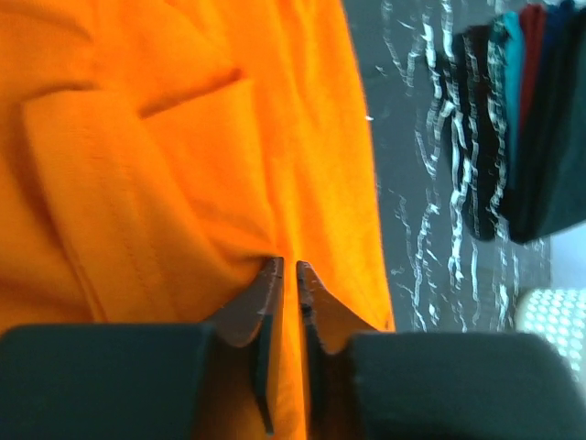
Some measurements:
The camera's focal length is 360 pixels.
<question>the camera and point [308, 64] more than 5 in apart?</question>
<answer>yes</answer>
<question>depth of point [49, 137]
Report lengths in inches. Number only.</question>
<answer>3.9</answer>
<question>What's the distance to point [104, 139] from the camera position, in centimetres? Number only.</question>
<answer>10.5</answer>
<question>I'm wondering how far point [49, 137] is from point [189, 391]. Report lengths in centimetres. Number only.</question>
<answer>9.5</answer>
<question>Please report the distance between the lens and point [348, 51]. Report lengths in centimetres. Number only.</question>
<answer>17.7</answer>
